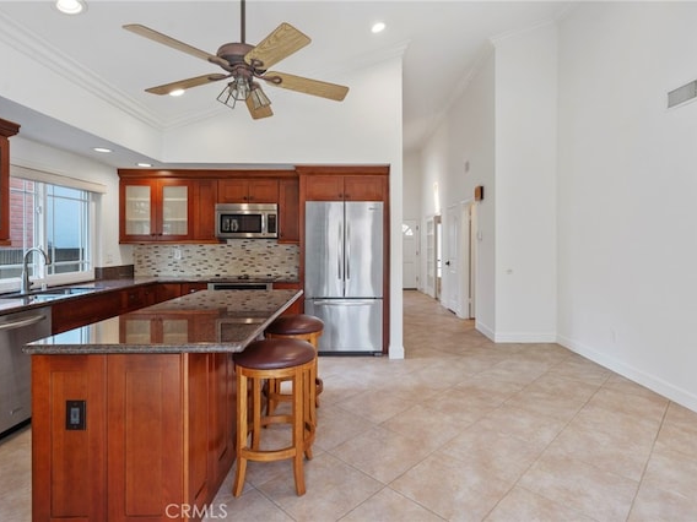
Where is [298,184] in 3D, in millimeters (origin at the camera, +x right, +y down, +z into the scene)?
(-645, -1007, 5056)

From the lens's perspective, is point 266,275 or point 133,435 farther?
point 266,275

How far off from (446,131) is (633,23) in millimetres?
4366

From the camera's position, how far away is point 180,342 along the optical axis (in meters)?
1.68

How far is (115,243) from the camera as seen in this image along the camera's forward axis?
16.5 feet

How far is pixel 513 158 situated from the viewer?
16.5ft

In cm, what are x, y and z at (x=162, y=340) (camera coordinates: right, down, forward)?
(-82, 35, 173)

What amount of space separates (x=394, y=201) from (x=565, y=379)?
2.59 metres

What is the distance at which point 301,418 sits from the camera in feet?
6.97

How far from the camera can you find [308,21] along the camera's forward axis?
11.5 feet

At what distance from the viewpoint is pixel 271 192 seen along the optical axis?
16.6 feet

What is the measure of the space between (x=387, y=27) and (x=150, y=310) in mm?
3556

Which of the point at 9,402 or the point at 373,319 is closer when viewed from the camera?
the point at 9,402

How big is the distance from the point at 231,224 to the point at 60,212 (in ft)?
5.74

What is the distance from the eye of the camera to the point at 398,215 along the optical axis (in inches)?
177

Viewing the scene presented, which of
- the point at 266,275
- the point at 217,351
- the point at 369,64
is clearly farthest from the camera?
the point at 266,275

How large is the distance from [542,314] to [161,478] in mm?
4806

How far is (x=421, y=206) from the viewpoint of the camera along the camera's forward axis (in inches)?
423

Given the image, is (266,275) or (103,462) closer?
(103,462)

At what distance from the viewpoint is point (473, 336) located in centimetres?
552

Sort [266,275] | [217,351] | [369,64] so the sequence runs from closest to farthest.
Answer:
[217,351] < [369,64] < [266,275]

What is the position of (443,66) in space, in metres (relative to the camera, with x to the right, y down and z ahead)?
(1.44, -2.94, 5.73)

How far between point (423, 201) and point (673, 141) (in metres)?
7.26
